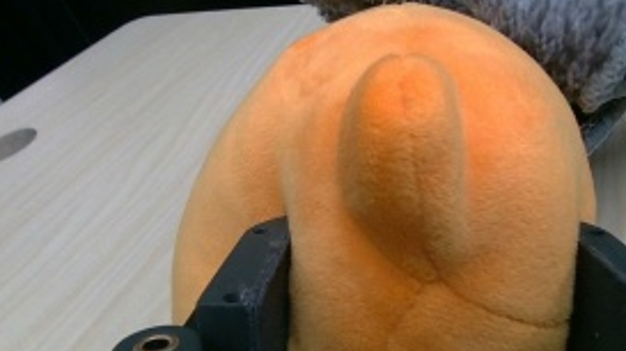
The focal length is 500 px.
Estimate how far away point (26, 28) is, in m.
1.61
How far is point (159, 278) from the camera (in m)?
0.25
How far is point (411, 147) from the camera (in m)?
0.07
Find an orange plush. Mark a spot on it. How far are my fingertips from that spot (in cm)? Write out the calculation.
Where the fingertips would meet: at (420, 253), depth ≈ 11.4 cm
Orange plush: at (400, 136), depth ≈ 7.4 cm
Forward = object depth - fingertip depth = 7.4 - 11.4 = -4.0 cm
Right of the fingertips ≈ -0.6 cm
Down from the fingertips ≈ -2.0 cm
Total distance = √(forward² + right² + down²) = √((-4.0)² + (-0.6)² + (-2.0)²) = 4.5 cm
